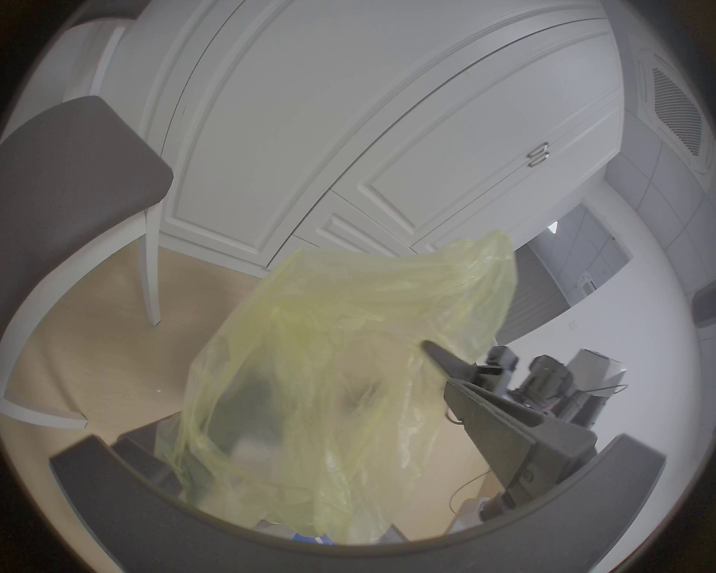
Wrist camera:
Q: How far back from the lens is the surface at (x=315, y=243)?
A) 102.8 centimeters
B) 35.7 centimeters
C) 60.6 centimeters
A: C
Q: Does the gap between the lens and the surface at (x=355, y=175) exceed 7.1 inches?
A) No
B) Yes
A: B
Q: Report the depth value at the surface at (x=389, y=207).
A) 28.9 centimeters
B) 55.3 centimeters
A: B
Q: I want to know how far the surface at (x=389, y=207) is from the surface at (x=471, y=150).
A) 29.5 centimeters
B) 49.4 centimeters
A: A
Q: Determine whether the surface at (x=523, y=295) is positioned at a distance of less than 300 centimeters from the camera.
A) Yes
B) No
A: B
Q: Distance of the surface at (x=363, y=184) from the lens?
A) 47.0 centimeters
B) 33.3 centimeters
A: A
